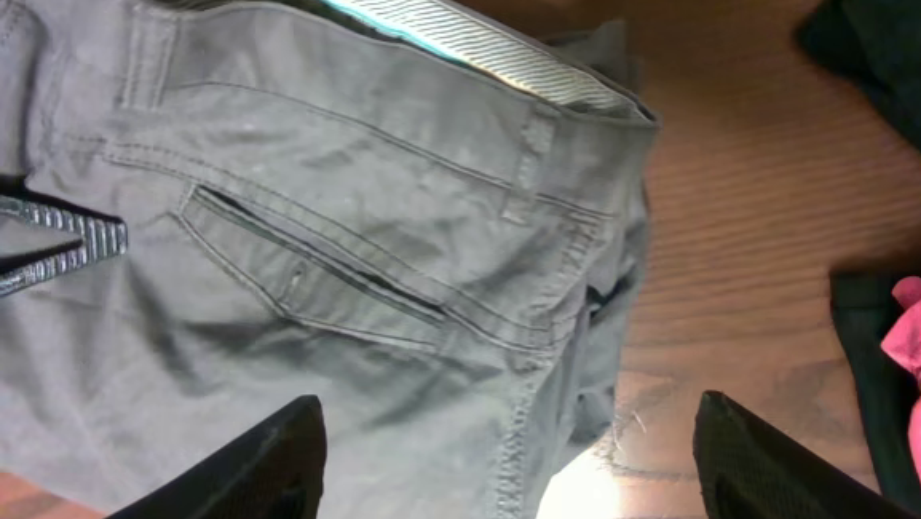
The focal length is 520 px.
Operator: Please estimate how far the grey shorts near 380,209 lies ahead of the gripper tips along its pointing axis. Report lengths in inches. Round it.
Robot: In the gripper's forward direction, the gap from the tips to the grey shorts near 380,209 measures 6 in.
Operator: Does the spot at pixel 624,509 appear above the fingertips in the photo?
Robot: No.
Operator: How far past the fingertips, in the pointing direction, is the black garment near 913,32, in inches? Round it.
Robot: Ignoring sideways offset, the black garment near 913,32 is ahead of the fingertips along the gripper's pointing direction by 6 in.
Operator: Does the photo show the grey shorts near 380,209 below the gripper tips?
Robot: No.
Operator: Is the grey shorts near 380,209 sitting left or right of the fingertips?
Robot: To reach the grey shorts near 380,209, the hand has to go left.
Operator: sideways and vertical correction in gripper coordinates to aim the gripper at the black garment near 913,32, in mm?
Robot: The alignment correction needed for the black garment near 913,32 in the gripper's frame is 166 mm right and 64 mm up.
